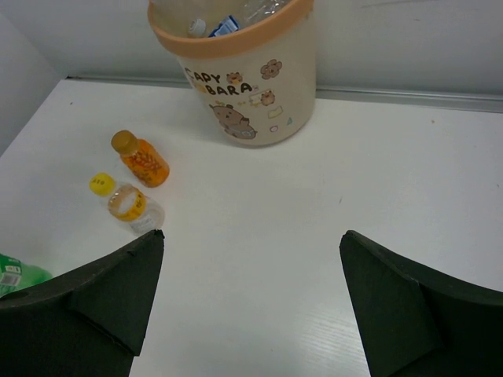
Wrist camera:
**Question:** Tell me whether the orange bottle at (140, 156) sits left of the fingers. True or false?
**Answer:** true

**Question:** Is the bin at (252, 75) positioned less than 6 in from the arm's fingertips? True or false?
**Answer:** false

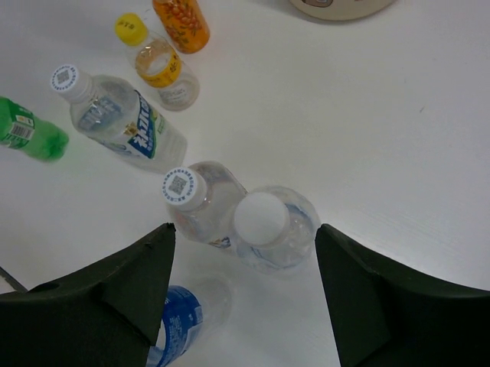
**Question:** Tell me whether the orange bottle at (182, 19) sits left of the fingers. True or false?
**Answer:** true

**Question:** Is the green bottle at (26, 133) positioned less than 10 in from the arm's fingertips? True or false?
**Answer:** false

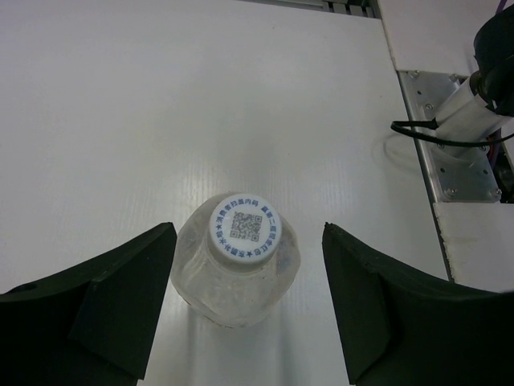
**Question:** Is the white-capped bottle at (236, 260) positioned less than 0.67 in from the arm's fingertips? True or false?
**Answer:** false

